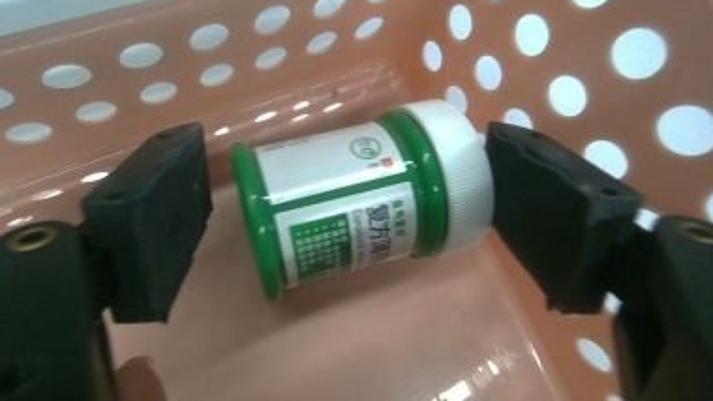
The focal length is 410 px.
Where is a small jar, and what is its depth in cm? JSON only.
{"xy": [368, 193], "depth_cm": 8.7}
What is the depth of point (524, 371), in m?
0.119
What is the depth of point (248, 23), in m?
0.091
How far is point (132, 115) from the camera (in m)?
0.103
